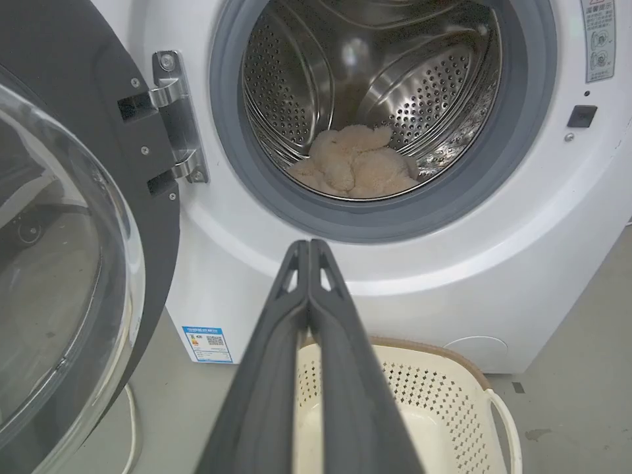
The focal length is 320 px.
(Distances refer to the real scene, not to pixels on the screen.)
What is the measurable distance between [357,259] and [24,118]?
1.205 feet

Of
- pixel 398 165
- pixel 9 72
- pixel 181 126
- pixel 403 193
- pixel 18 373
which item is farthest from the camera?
pixel 398 165

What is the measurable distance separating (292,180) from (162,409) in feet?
1.547

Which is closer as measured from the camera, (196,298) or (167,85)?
(167,85)

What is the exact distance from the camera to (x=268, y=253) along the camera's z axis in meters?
0.447

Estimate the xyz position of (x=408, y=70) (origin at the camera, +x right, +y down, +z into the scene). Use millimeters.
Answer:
(185, -337, 639)

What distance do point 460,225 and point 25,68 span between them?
0.432 m

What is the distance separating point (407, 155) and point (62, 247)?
0.594 metres

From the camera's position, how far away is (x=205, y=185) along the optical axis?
0.387 metres

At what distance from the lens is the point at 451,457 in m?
0.488

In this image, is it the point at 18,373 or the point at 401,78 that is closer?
the point at 18,373

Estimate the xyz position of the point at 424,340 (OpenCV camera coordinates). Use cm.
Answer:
(17.1, 16.6, 51.8)

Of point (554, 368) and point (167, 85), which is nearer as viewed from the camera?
point (167, 85)

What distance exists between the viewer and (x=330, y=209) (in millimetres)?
457

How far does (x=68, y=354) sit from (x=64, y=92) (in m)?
0.215

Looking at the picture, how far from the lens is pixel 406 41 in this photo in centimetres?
60.9

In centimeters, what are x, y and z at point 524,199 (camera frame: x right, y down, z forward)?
(24.2, -4.4, 37.2)

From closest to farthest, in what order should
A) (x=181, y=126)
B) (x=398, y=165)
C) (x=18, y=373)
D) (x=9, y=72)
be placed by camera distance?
(x=9, y=72), (x=18, y=373), (x=181, y=126), (x=398, y=165)

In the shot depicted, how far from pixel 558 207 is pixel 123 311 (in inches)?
17.59

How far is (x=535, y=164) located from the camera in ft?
1.140

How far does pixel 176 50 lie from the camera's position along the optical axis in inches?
11.68

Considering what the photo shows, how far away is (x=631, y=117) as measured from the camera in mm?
292

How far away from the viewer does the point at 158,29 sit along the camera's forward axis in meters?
0.285
